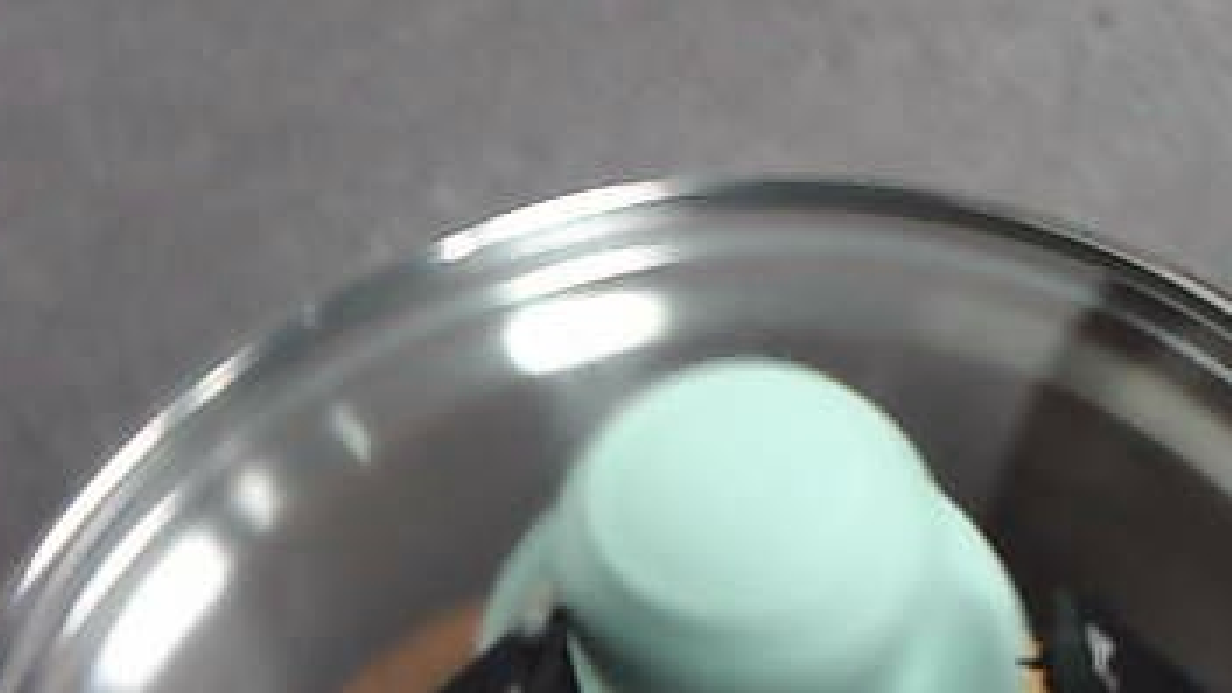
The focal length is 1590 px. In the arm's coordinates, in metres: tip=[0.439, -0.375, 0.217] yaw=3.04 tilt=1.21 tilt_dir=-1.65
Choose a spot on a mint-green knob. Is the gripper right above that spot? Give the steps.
Mint-green knob: pixel (775, 593)
Spot straight below the gripper: (829, 657)
Offset right in the image ≈ -0.003 m
Offset up in the image ≈ 0.003 m
Image right, in the arm's axes = (cos(yaw), sin(yaw)) = (cos(3.04), sin(3.04)) = (-0.995, 0.101)
Image up, in the arm's axes = (-sin(yaw), cos(yaw)) = (-0.101, -0.995)
Move = offset right × image right + offset up × image up = -0.003 × (-0.995, 0.101) + 0.003 × (-0.101, -0.995) = (0.003, -0.003) m
New position = tip + move = (0.439, -0.375) + (0.003, -0.003) = (0.442, -0.378) m
Length of the move = √(0.003² + (-0.003)²) = 0.004 m
Lined up (within 0.02 m)? 0.004 < 0.02, so yes
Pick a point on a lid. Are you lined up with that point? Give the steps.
Lid: pixel (376, 449)
Spot straight below the gripper: (829, 657)
Offset right in the image ≈ -0.059 m
Offset up in the image ≈ 0.061 m
Image right, in the arm's axes = (cos(yaw), sin(yaw)) = (cos(3.04), sin(3.04)) = (-0.995, 0.101)
Image up, in the arm's axes = (-sin(yaw), cos(yaw)) = (-0.101, -0.995)
Move = offset right × image right + offset up × image up = -0.059 × (-0.995, 0.101) + 0.061 × (-0.101, -0.995) = (0.053, -0.067) m
New position = tip + move = (0.439, -0.375) + (0.053, -0.067) = (0.492, -0.442) m
Length of the move = √(0.053² + (-0.067)²) = 0.085 m
Lined up (within 0.02 m)? 0.085 ≥ 0.02, so no
